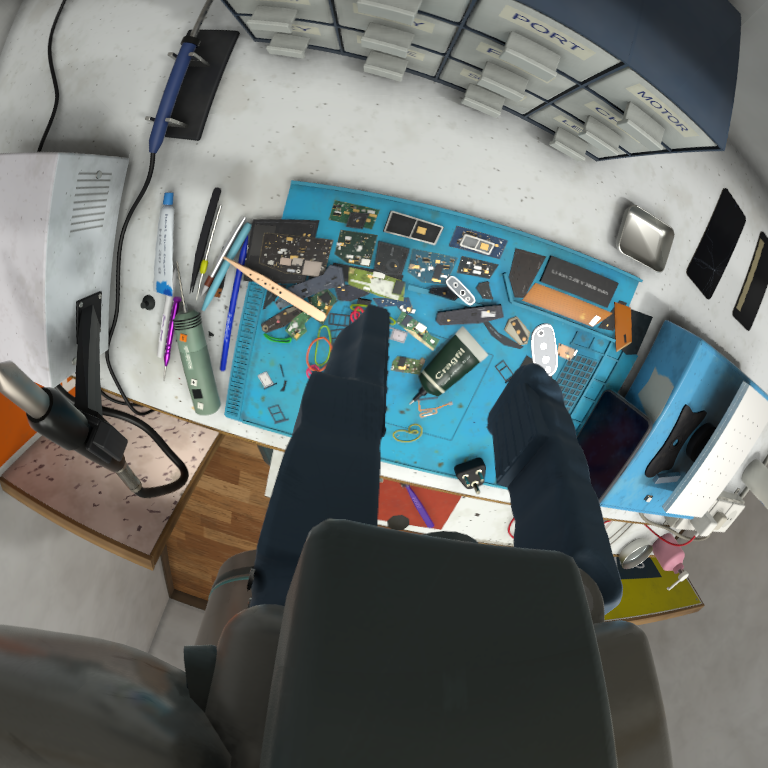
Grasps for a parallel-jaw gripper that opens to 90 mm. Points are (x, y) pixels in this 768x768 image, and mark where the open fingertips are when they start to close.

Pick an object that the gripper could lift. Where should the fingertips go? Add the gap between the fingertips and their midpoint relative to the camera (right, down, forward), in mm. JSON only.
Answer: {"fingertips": [[450, 479], [492, 465]], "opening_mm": 58, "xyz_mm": [113, 114, 455]}

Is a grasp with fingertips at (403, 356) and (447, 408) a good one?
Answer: Yes

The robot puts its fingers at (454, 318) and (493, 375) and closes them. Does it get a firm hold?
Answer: No

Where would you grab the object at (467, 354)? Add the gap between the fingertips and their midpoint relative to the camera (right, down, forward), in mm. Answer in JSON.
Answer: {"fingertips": [[422, 352], [461, 388]], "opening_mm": 63, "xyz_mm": [64, -14, 397]}

